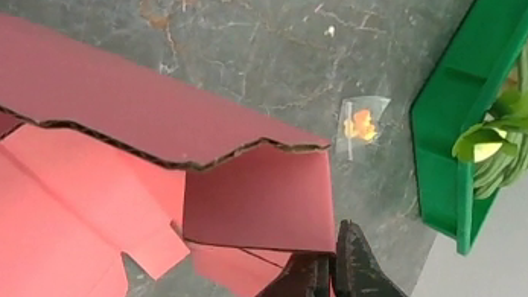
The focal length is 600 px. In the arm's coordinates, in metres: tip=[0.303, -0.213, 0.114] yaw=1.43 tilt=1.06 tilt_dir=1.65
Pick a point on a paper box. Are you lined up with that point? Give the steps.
Paper box: pixel (2, 192)
Going straight down, the gripper lands at: (54, 127)
Error right in the image ≈ -0.023 m
Error up in the image ≈ -0.011 m
Image right, in the arm's axes = (cos(yaw), sin(yaw)) = (cos(1.43), sin(1.43)) = (0.140, 0.990)
Image up, in the arm's axes = (-sin(yaw), cos(yaw)) = (-0.990, 0.140)
Move = error right × image right + error up × image up = -0.023 × (0.140, 0.990) + (-0.011) × (-0.990, 0.140) = (0.008, -0.024) m
Target = tip + move = (0.303, -0.213) + (0.008, -0.024) = (0.311, -0.237) m
Length of the move = √(0.008² + (-0.024)²) = 0.025 m
Lined up (within 0.02 m)? 0.025 ≥ 0.02, so no
